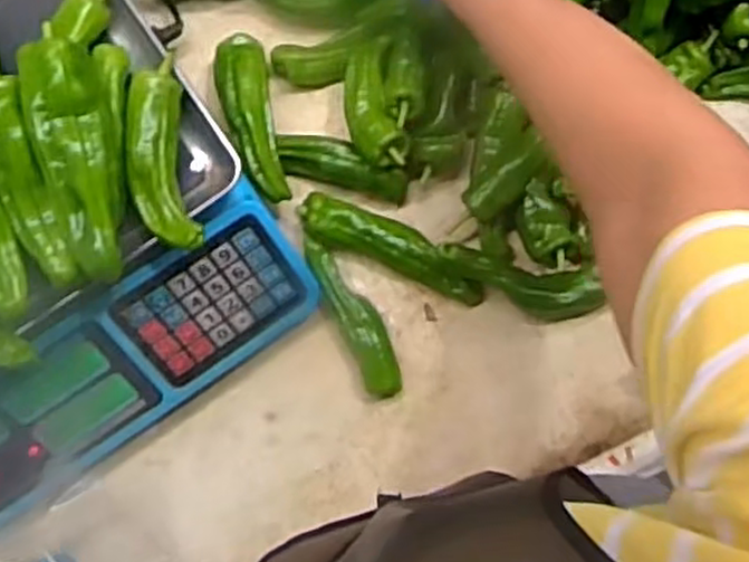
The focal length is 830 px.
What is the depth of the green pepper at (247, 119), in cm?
63.6
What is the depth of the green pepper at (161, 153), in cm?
53.7
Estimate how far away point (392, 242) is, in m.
0.626
